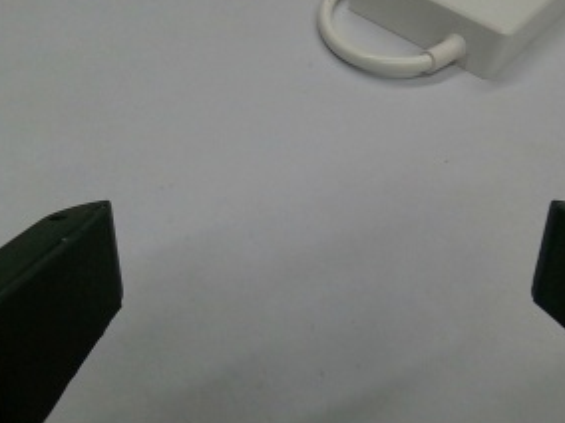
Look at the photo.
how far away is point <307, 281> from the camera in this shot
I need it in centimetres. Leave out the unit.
14.3
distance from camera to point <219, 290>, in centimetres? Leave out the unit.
14.1
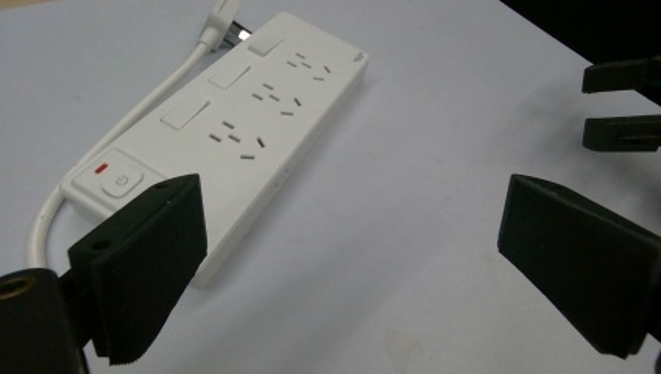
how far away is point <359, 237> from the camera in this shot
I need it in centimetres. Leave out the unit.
21.4
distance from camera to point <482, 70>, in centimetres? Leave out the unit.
34.2
